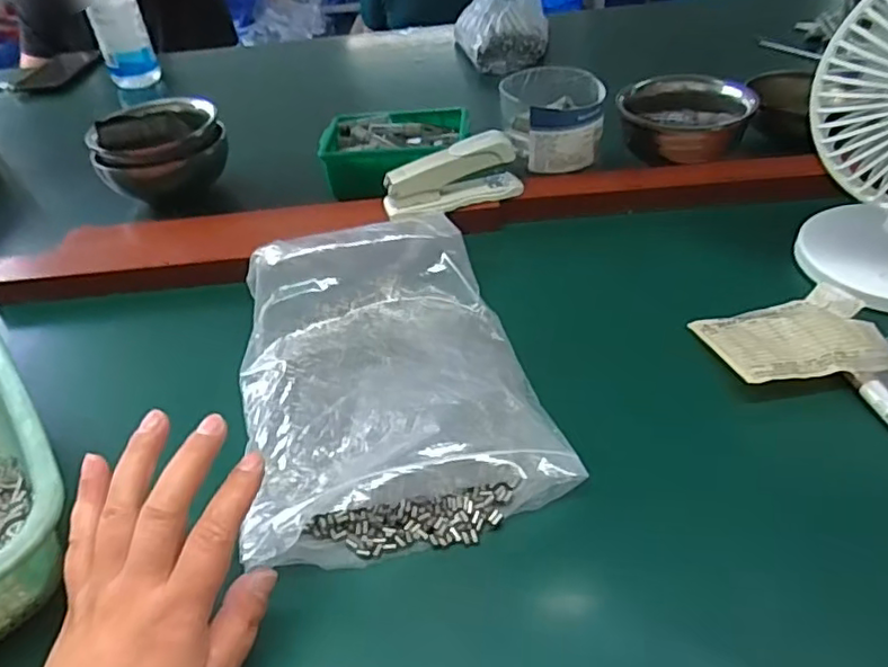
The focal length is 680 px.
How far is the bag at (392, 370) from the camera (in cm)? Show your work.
Edge pixels: (410, 217), (407, 552)
True size ~ 21.9 cm
Apparent size = sqrt((410 - 407)**2 + (552 - 217)**2) = 335 px
Depth = focal length * true size / apparent size = 680 * 21.9 / 335 = 44.5 cm
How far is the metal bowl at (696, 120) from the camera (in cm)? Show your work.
Edge pixels: (615, 102), (759, 102)
True size ~ 14.2 cm
Apparent size = 759 - 615 = 144 px
Depth = focal length * true size / apparent size = 680 * 14.2 / 144 = 67.1 cm
